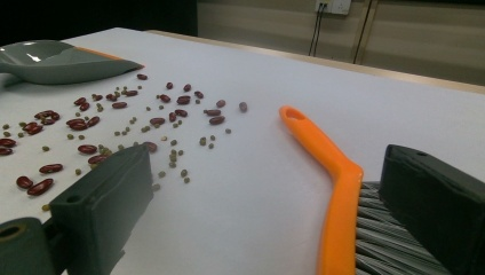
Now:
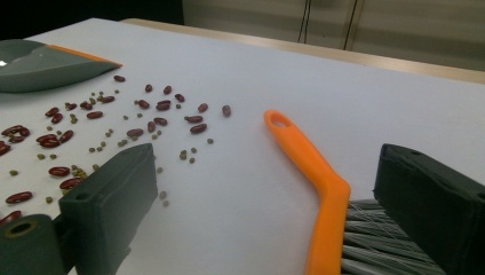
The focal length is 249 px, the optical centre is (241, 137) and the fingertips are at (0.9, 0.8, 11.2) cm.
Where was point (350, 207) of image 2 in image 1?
[364, 188]
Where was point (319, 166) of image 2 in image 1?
[333, 152]
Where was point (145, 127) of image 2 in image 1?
[167, 117]
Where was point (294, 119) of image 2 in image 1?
[308, 115]
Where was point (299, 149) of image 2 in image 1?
[313, 138]
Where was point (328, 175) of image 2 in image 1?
[342, 161]
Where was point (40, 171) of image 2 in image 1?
[70, 148]
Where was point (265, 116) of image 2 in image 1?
[281, 110]
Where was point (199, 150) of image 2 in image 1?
[218, 138]
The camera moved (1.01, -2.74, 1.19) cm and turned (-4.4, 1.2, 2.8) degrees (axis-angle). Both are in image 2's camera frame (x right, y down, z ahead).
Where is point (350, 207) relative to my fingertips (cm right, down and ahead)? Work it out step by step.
Match in image 1: (364, 188)
Lens distortion: small
With the camera's turn undone = (364, 188) rotated by (4.4, -1.2, -2.8) degrees = (358, 162)
Shift in y = 162 − 207 = -45 px
Pixels from centre = 162 − 137 = 25 px
Depth = (focal length × move down − pixels from centre × move ahead) ÷ shift = (249 × (-2.74) − 25 × 1.19) ÷ (-45) = (-682.26 − 29.75) ÷ (-45) = -712.01 ÷ (-45) = 15.8 cm
Right of the camera = (x − centre x) × depth ÷ focal length = (350 − 241) × 15.8 ÷ 249 = 6.9 cm
Down from the camera = (y − centre y) × depth ÷ focal length = (207 − 137) × 15.8 ÷ 249 = 4.4 cm
Offset = (right, down, depth) − fingertips = (6.9, 4.4, 15.8) − (0.9, 0.8, 11.2) = (6.0, 3.6, 4.6) cm
Is that point where the fingertips would close? no
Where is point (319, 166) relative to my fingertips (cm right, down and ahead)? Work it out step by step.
Match in image 1: (333, 152)
Lens distortion: small
With the camera's turn undone = (333, 152) rotated by (4.4, -1.2, -2.8) degrees = (327, 128)
Shift in y = 128 − 166 = -38 px
Pixels from centre = 128 − 137 = -9 px
Depth = (focal length × move down − pixels from centre × move ahead) ÷ shift = (249 × (-2.74) − (-9) × 1.19) ÷ (-38) = (-682.26 − (-10.71)) ÷ (-38) = -671.55 ÷ (-38) = 17.7 cm
Right of the camera = (x − centre x) × depth ÷ focal length = (319 − 241) × 17.7 ÷ 249 = 5.5 cm
Down from the camera = (y − centre y) × depth ÷ focal length = (166 − 137) × 17.7 ÷ 249 = 2.1 cm
Offset = (right, down, depth) − fingertips = (5.5, 2.1, 17.7) − (0.9, 0.8, 11.2) = (4.6, 1.3, 6.5) cm
Is that point where the fingertips would close? no
